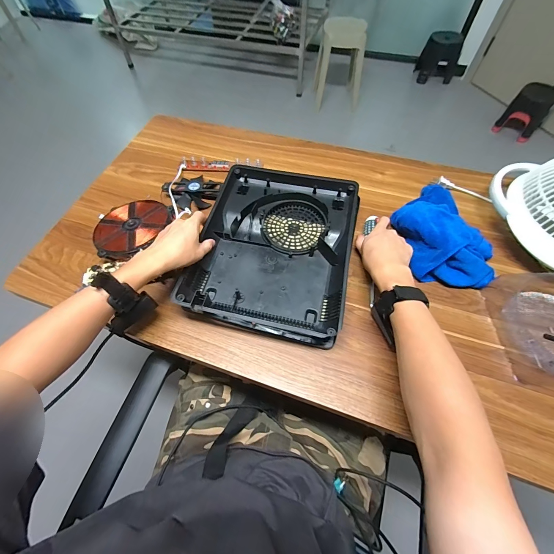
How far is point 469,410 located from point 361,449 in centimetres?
30.8

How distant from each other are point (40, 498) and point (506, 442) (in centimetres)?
100.0

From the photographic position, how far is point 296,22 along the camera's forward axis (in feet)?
6.598

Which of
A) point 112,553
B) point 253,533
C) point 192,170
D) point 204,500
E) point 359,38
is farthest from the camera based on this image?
point 359,38

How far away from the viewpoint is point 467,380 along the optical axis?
13.28 inches

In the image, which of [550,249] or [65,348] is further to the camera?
[550,249]

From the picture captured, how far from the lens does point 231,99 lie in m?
2.400

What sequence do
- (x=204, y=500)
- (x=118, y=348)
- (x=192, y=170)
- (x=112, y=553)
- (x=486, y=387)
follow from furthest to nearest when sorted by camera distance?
(x=118, y=348)
(x=192, y=170)
(x=486, y=387)
(x=204, y=500)
(x=112, y=553)

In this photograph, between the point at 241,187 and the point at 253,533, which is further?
the point at 241,187

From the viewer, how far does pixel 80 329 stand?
1.219ft

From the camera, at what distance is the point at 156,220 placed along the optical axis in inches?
23.70

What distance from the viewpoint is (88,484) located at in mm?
473

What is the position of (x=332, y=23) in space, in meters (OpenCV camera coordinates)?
(0.335, -1.561, 1.768)

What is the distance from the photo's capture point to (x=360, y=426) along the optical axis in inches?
23.18

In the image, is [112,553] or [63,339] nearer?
[112,553]

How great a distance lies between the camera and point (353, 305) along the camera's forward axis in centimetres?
52.7

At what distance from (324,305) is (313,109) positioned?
2164mm

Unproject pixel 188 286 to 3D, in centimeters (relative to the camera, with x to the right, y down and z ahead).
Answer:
(-15.5, 1.6, 50.9)

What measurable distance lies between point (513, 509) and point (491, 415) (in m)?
0.198

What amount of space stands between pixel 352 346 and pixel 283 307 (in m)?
0.130

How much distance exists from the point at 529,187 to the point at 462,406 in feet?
1.548

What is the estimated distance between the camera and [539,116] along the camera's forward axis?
1.902 m

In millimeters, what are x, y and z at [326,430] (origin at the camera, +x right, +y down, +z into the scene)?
(94, 297, 591)
